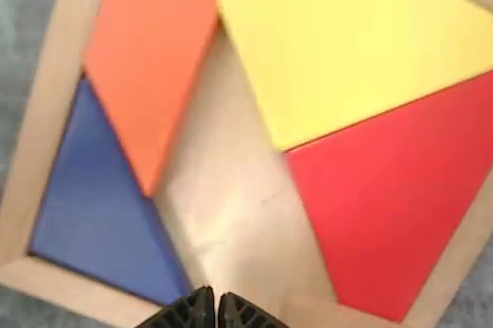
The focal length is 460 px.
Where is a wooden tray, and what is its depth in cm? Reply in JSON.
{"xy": [30, 138], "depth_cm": 11.7}
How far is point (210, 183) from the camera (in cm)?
12.8
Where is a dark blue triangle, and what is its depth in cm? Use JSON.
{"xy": [100, 220], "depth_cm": 12.3}
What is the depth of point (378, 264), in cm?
12.7
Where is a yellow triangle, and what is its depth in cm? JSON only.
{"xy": [356, 56], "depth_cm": 11.2}
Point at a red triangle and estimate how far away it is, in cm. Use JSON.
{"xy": [408, 189], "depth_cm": 12.1}
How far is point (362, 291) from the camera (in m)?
0.130
